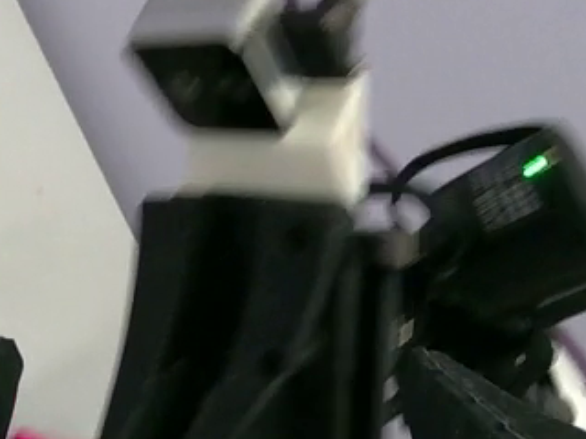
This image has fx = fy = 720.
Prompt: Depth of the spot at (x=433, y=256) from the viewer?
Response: around 26.1 cm

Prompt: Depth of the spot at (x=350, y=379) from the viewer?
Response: around 19.7 cm

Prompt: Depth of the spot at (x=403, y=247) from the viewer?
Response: around 20.0 cm

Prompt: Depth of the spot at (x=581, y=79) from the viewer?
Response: around 71.3 cm

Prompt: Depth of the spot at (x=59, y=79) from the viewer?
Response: around 88.4 cm

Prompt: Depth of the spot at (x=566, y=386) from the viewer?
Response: around 34.6 cm

